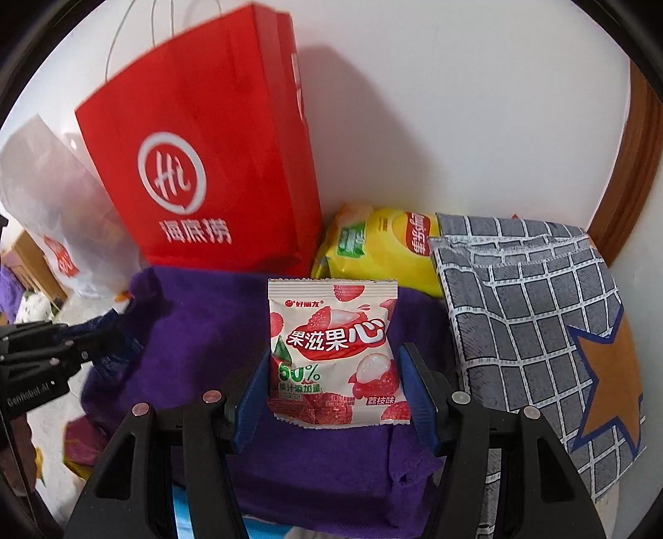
Camera-wise, pixel (528, 275) or pixel (272, 106), which is closer?
pixel (272, 106)
Camera-wise, pixel (181, 371) or pixel (182, 131), which is closer?
pixel (182, 131)
Camera-wise, pixel (284, 134) or pixel (240, 197), which is closer?
pixel (284, 134)
